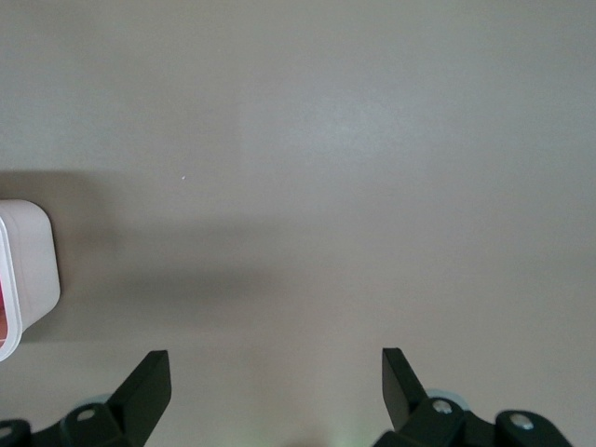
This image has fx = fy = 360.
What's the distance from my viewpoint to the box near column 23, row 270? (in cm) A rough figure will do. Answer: 50 cm or so.
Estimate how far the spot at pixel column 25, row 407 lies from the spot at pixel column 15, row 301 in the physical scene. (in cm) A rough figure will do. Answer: Somewhere around 32 cm.
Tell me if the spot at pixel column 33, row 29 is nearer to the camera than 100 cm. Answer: yes
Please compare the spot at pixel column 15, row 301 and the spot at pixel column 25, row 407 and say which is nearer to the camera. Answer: I'd say the spot at pixel column 15, row 301.
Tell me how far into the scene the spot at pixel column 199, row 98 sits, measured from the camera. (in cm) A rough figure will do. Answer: Approximately 58 cm.
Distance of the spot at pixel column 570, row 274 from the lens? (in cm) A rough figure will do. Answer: Close to 64 cm.
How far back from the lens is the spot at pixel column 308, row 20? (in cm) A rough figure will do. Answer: Somewhere near 56 cm.
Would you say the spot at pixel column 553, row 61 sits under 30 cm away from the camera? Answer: no
